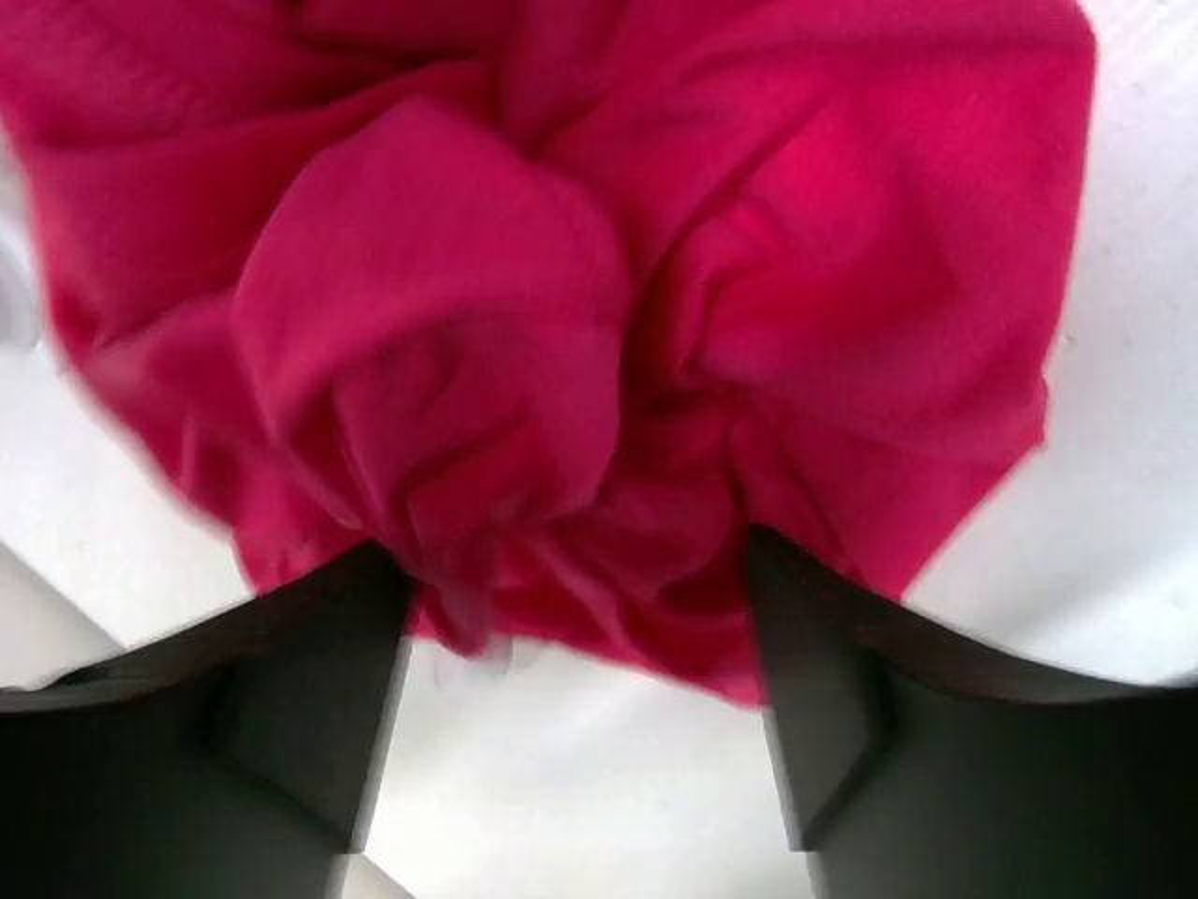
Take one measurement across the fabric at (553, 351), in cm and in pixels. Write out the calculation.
Actual size ≈ 17.4 cm
Edges: (66, 351), (1045, 351)
Apparent size = 1045 - 66 = 979 px
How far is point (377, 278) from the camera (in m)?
0.105
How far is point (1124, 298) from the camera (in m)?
0.119
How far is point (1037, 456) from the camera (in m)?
0.137
